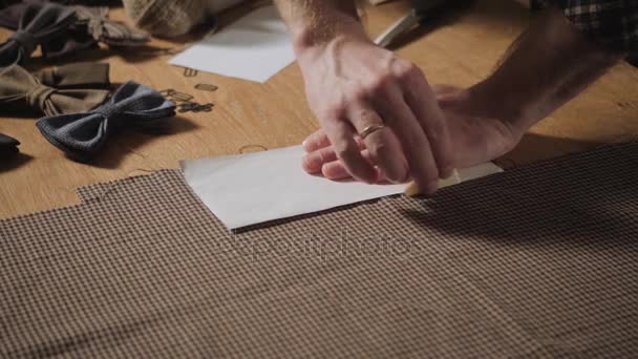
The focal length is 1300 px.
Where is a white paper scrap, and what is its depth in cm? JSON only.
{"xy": [278, 187], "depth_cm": 105.1}
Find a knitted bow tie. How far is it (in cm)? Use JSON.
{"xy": [106, 120], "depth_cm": 112.2}
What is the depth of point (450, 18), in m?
1.356
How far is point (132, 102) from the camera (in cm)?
114.8
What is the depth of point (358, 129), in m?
1.004
